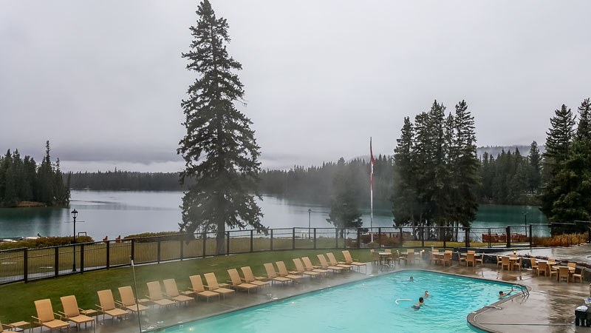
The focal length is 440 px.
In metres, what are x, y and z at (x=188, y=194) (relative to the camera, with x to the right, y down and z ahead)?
(-7.00, 1.87, 29.06)

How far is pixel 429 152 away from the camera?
53.4 m

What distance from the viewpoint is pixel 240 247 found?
94.7 feet

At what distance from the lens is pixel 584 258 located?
2475 centimetres

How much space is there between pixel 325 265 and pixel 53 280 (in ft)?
42.5

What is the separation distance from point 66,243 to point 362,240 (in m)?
25.6

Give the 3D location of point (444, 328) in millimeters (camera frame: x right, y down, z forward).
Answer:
(5464, 5925, 16266)

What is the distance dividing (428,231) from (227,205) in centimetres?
1658

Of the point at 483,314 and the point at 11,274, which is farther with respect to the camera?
the point at 11,274

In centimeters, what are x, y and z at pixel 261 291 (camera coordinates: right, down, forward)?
(-147, 549, 1942)

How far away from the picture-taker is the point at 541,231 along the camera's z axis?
51.0 metres

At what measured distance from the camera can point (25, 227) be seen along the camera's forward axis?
247 feet

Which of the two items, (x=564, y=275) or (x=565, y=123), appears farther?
(x=565, y=123)

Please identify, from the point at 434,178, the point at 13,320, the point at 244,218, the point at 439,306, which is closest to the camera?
the point at 13,320

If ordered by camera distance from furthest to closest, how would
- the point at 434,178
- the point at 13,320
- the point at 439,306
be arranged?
the point at 434,178 > the point at 439,306 > the point at 13,320

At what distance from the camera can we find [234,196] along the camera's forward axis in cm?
2872

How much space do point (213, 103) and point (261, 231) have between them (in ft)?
29.4

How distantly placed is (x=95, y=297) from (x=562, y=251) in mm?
27066

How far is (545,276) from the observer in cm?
2295

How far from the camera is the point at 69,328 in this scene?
14.0 metres

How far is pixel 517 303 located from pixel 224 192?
17.6 m

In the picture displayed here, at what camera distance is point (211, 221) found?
2850cm

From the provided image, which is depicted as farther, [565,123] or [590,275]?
[565,123]
